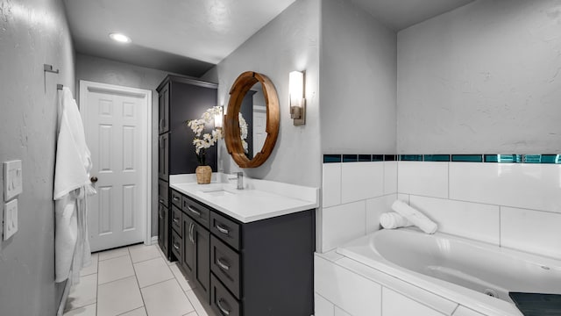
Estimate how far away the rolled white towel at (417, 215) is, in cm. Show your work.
Opposite edges: (393, 202), (436, 231)
Actual size ~ 42.9 cm
Size in the image = sqrt((436 - 393)**2 + (231 - 202)**2) = 52 px
Focal length ~ 240 px
Distance = focal length * actual size / size in the image = 240 * 42.9 / 52 = 198.0 cm
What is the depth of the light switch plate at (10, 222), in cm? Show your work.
Opposite edges: (10, 200), (10, 238)
Actual size ~ 11.6 cm
Size in the image = 238 - 200 = 38 px
Distance = focal length * actual size / size in the image = 240 * 11.6 / 38 = 73.3 cm
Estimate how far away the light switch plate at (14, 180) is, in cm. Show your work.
Opposite edges: (12, 160), (13, 197)
Actual size ~ 12.0 cm
Size in the image = sqrt((13 - 12)**2 + (197 - 160)**2) = 37 px
Distance = focal length * actual size / size in the image = 240 * 12.0 / 37 = 77.8 cm
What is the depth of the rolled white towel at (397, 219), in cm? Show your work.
Opposite edges: (379, 225), (409, 221)
Actual size ~ 25.7 cm
Size in the image = sqrt((409 - 379)**2 + (225 - 221)**2) = 30 px
Distance = focal length * actual size / size in the image = 240 * 25.7 / 30 = 205.6 cm
